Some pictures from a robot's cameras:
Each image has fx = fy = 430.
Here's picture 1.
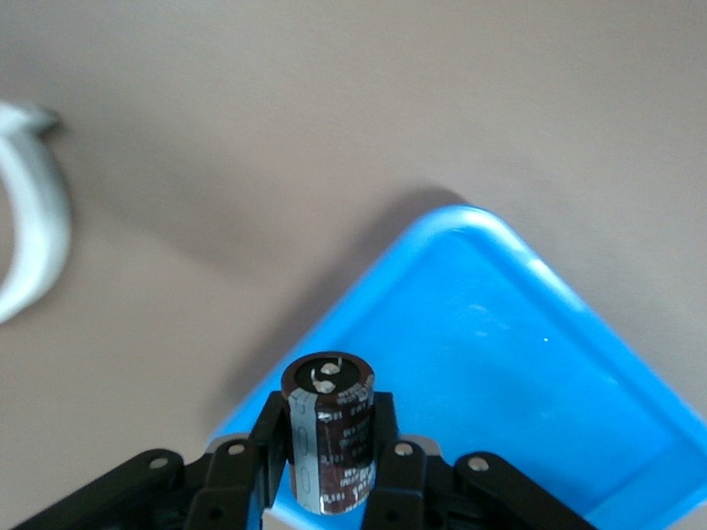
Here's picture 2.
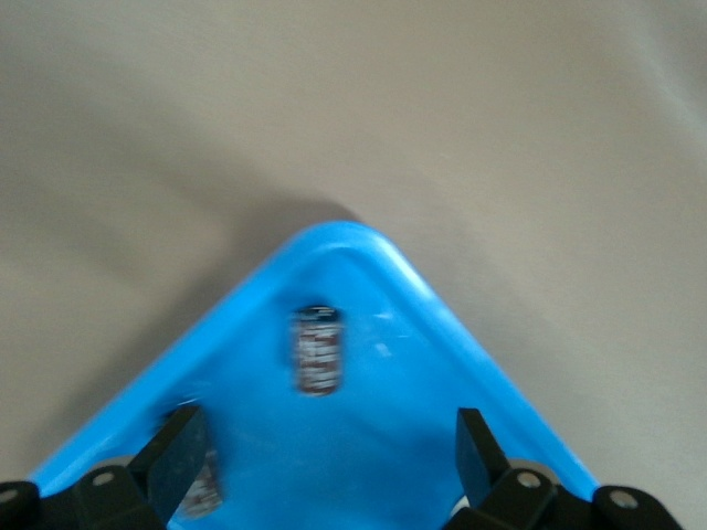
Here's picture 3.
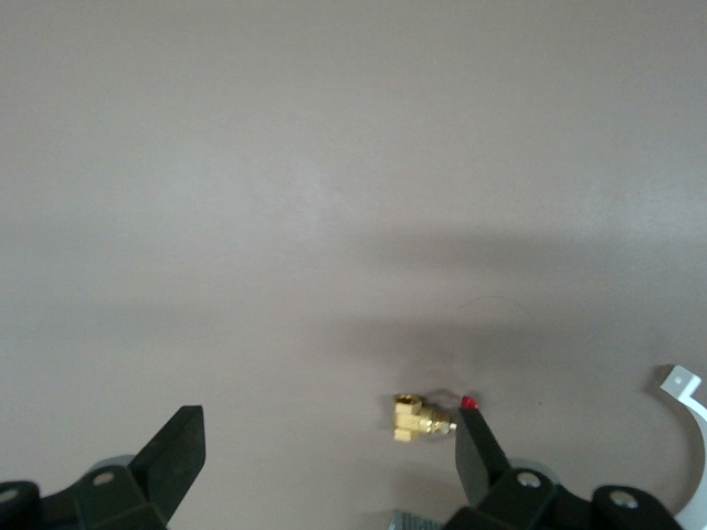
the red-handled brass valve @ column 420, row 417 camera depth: 37.2 cm
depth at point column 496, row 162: 36.9 cm
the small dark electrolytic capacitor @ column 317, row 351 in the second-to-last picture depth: 23.4 cm
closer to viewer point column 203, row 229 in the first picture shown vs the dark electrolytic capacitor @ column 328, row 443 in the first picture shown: the dark electrolytic capacitor @ column 328, row 443 in the first picture shown
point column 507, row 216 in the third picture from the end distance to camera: 27.9 cm
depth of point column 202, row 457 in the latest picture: 14.8 cm
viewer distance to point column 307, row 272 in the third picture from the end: 28.5 cm
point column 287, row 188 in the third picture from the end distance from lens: 26.7 cm
